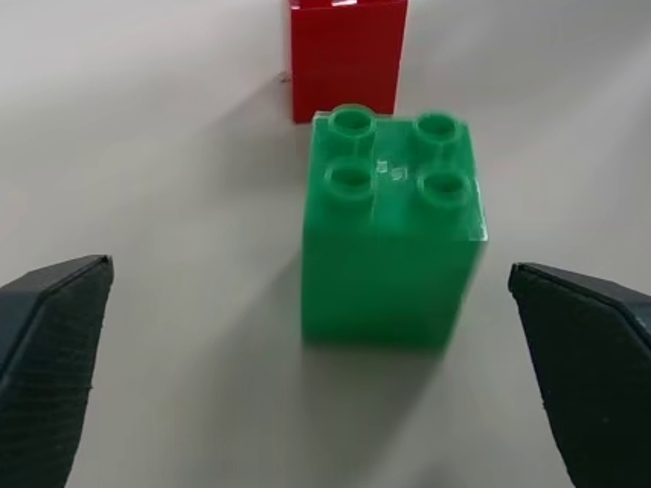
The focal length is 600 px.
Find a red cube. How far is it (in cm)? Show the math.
Pixel: (346, 26)
Endpoints: (290, 35), (404, 27)
Size in the image = sqrt((404 - 290)^2 + (35 - 27)^2) = 114 px
Real size: about 3.3 cm
Distance from the camera = focal length * real size / size in the image = 600 * 3.3 / 114 = 17.4 cm
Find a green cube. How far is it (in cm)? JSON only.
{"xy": [389, 221], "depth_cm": 10.9}
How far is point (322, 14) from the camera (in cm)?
16.7
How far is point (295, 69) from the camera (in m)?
0.178
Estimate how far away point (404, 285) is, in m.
0.115
